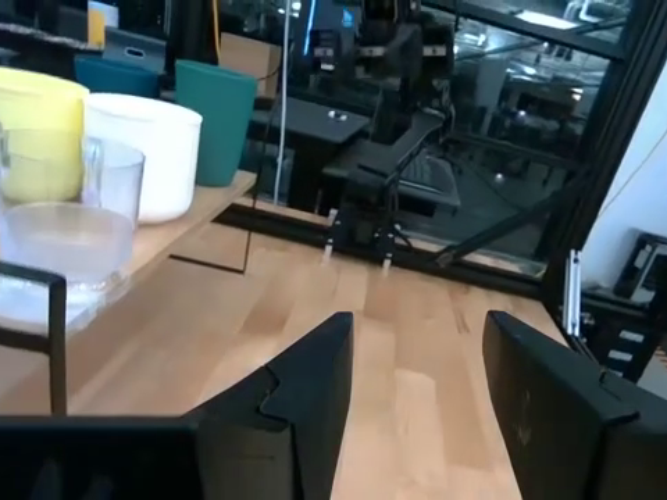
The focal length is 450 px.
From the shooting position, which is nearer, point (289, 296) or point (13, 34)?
point (289, 296)

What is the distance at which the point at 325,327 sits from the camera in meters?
0.10

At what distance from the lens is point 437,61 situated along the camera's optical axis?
1.908 feet

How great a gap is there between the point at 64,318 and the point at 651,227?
3780mm

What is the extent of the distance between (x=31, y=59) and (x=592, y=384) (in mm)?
2575

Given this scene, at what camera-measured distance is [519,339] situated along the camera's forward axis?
88 mm

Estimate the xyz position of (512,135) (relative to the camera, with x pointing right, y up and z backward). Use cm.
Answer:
(142.7, 91.6, -346.9)

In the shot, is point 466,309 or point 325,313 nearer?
point 325,313

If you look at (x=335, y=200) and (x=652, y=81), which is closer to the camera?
(x=652, y=81)

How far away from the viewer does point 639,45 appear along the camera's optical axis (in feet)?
2.17

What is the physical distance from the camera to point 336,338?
0.09m

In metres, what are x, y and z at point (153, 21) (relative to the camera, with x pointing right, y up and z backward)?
(-0.853, 1.092, -2.247)

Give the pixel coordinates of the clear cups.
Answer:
(64,222)

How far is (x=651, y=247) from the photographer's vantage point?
311.5cm

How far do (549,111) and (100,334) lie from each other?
3.67 meters

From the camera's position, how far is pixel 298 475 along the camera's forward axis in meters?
0.07

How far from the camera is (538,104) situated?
3.38 m

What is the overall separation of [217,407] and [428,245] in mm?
837
